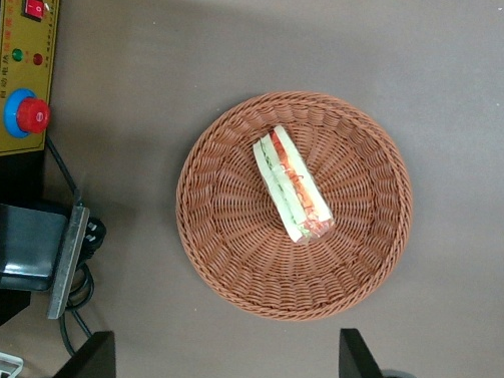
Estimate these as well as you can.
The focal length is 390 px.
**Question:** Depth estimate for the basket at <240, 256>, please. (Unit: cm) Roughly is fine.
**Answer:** 54 centimeters, roughly.

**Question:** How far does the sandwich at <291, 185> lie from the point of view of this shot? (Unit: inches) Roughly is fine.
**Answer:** It's roughly 17 inches from the lens.

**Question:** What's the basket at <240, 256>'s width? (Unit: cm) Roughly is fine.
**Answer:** Just about 29 centimeters.

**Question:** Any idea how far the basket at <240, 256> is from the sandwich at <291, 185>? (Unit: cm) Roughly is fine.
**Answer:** About 16 centimeters apart.

